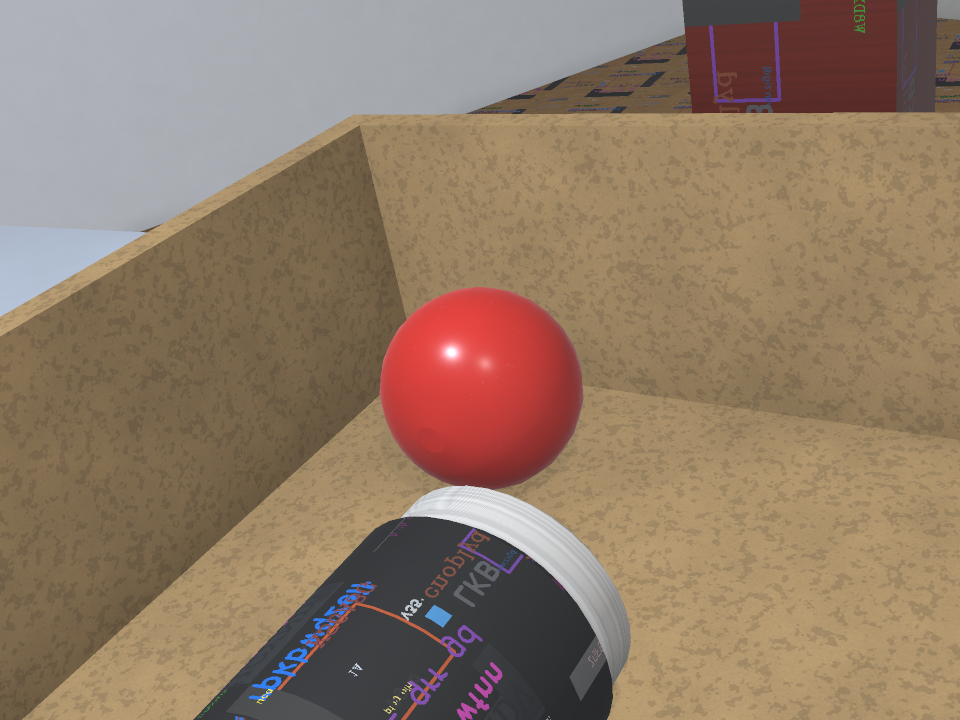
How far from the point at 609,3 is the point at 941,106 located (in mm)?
1230

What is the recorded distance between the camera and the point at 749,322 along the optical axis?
1.342ft

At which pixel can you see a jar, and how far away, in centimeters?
[446,625], 24.3 centimeters

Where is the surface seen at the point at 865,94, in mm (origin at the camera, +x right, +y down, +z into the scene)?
(132, -91, 370)

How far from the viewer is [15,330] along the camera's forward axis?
1.091 ft

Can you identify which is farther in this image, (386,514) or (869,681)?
(386,514)

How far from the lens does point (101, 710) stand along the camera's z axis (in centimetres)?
34.8

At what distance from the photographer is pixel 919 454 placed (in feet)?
1.265

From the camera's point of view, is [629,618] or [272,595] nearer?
[629,618]

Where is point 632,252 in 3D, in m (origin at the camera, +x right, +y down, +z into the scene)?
(0.059, -0.042, 0.420)

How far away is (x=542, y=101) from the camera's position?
331.7cm

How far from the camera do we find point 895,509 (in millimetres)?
363

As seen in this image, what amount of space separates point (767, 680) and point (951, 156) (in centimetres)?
17.2

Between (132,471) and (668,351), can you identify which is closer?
(132,471)

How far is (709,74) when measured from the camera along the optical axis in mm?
394

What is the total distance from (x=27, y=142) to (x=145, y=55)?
37.2 cm

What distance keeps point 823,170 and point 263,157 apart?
2833 millimetres

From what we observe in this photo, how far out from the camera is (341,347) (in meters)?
0.467
